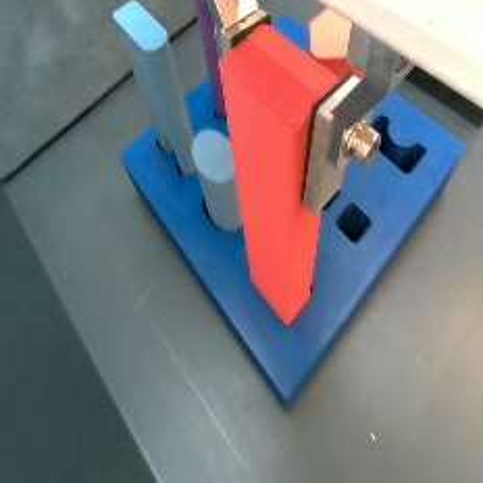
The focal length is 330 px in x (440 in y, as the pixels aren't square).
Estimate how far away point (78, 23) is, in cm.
39.8
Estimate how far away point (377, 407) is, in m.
0.26
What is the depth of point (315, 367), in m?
0.25
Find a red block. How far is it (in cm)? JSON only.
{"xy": [271, 88], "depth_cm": 12.0}
